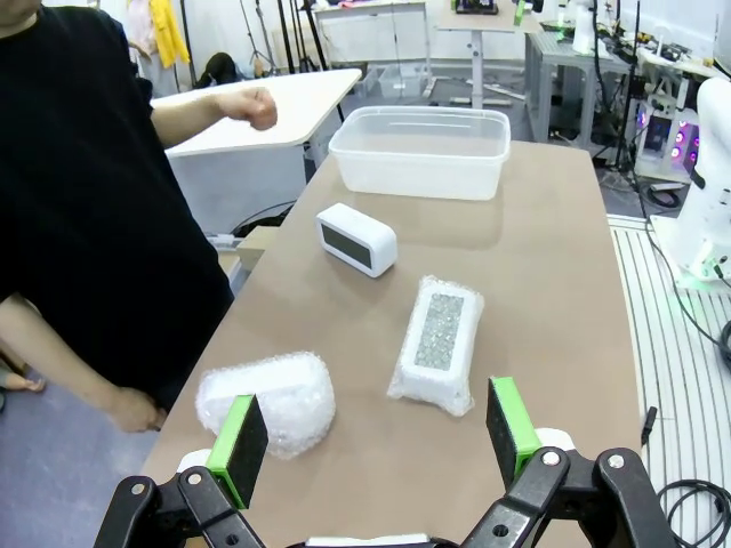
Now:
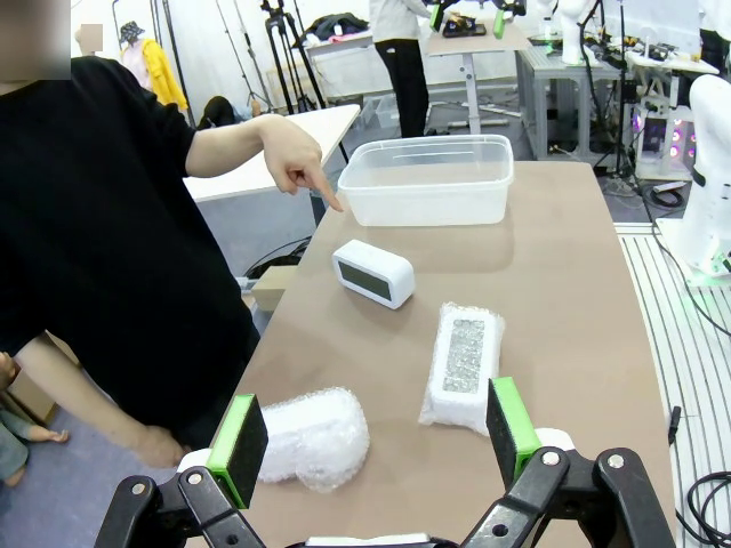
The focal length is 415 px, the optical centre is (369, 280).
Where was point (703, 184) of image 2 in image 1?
[702, 186]
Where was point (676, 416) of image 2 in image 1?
[651, 416]
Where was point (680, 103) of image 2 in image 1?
[687, 105]
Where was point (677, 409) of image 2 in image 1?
[653, 410]
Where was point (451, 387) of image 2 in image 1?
[423, 362]
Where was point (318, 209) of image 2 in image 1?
[310, 171]
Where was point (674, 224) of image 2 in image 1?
[668, 223]
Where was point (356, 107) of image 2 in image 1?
[357, 73]
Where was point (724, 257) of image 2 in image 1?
[716, 262]
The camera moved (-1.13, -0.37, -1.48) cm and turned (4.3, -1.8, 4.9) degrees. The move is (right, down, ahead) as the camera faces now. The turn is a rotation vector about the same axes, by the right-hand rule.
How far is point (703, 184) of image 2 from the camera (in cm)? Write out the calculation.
Match in image 1: (702, 186)
Lens distortion: too large to triangulate
Depth ~ 61.0 cm
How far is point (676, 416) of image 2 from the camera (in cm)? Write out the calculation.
Match in image 1: (651, 416)
Lens distortion: too large to triangulate
Depth ~ 49.9 cm
